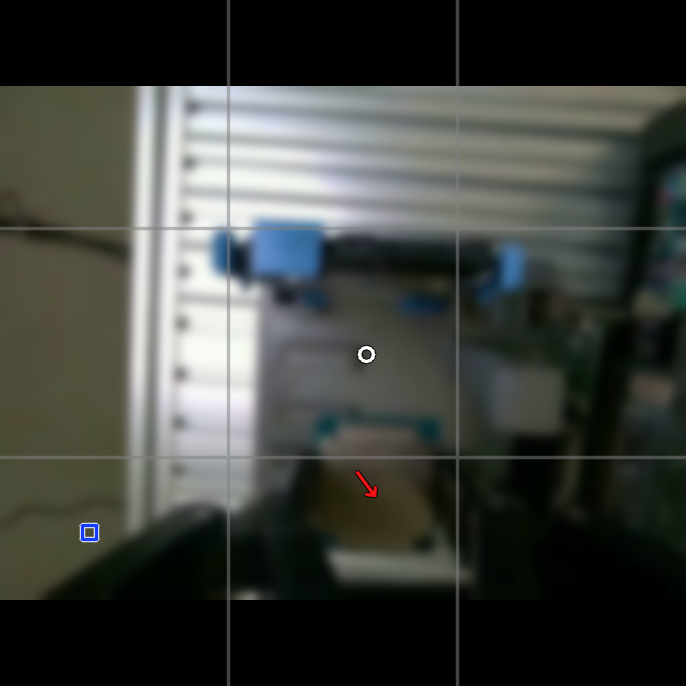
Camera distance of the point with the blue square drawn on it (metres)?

Close to 1.212 m.

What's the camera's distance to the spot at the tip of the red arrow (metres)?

It's 0.143 m away.

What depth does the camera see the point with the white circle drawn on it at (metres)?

Around 0.309 m.

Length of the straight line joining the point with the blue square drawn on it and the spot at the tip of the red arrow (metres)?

About 1.391 m, straight-line.

